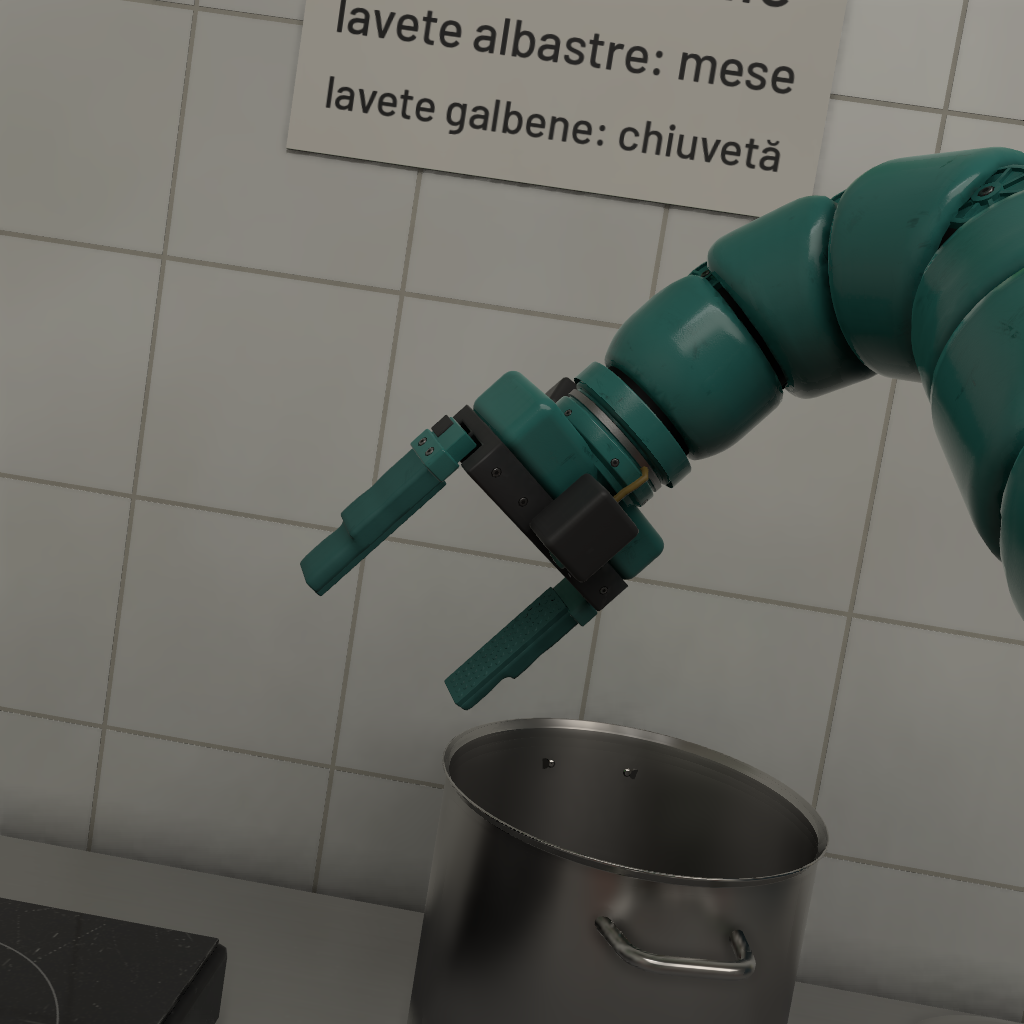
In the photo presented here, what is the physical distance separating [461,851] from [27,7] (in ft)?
2.43

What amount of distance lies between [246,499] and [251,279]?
18.1 centimetres

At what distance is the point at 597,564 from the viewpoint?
392 mm

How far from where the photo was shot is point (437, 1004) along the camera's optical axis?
0.51 meters

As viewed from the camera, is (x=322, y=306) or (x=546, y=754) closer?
(x=546, y=754)

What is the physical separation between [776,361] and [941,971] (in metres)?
0.61

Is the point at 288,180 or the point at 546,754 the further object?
the point at 288,180

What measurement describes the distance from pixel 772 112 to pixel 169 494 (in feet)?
1.89

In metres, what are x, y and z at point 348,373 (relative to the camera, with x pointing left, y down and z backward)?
(0.134, -0.114, -0.726)

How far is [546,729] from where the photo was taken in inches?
26.38

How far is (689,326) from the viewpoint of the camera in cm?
38.3

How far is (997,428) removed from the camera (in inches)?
9.21

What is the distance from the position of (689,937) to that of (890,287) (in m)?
0.33

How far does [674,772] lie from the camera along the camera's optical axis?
0.67 metres

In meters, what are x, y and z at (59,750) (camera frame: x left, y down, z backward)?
(0.389, 0.205, -0.761)

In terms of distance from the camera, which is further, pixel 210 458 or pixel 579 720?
pixel 210 458

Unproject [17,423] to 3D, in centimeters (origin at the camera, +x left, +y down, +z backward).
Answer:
(41.6, -7.5, -74.4)

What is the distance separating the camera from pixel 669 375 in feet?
1.25

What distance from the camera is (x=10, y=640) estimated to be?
0.76 meters

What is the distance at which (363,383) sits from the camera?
2.381 feet

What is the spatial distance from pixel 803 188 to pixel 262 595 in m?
0.55
